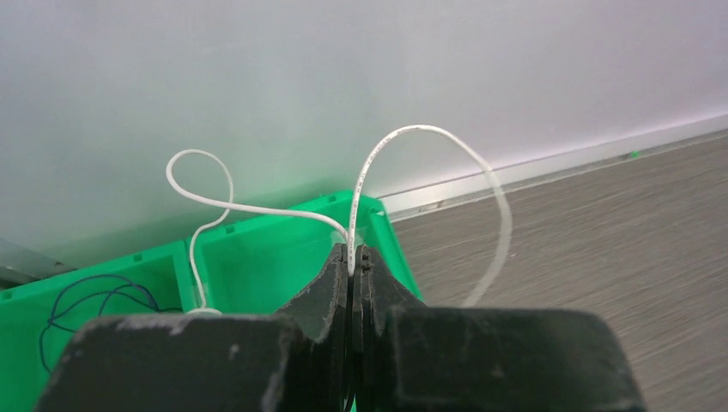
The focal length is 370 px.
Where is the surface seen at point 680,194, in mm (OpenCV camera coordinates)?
(407, -16, 472)

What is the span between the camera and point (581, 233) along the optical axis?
0.433 meters

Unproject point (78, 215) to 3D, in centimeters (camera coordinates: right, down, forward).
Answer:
(-21.8, 0.7, 28.0)

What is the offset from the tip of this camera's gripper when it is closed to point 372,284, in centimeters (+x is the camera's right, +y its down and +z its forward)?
(0.5, 0.2, -5.1)

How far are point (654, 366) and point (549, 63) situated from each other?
0.335 m

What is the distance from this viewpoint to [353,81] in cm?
23.5

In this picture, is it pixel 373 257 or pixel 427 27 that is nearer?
pixel 373 257

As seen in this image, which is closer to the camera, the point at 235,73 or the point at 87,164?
the point at 235,73

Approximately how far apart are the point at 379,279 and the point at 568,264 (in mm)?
389

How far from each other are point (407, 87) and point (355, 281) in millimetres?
190

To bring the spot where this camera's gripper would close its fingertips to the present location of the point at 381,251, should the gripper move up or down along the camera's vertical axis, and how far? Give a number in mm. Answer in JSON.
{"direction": "down", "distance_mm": 24}

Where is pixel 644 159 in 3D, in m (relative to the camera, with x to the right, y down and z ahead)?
(0.372, -0.063, 0.488)

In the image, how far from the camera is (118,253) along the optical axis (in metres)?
0.353

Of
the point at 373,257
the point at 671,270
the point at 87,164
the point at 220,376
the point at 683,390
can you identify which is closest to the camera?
the point at 220,376

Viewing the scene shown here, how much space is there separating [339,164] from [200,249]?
0.135m

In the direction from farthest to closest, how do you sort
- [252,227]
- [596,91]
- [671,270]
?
[671,270], [596,91], [252,227]

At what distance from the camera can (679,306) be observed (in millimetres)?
412

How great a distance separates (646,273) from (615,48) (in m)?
0.272

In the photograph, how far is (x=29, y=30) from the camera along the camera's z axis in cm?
14.9

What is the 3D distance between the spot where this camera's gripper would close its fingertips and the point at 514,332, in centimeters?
11.8

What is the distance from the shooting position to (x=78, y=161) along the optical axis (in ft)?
0.744

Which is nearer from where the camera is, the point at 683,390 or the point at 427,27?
the point at 427,27

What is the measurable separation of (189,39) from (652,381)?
501 millimetres

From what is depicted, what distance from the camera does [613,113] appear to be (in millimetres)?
408

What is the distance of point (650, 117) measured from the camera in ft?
1.493

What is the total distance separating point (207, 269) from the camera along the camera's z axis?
0.971ft

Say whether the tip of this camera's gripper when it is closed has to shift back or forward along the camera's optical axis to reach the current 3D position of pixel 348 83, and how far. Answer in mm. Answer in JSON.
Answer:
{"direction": "forward", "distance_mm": 87}
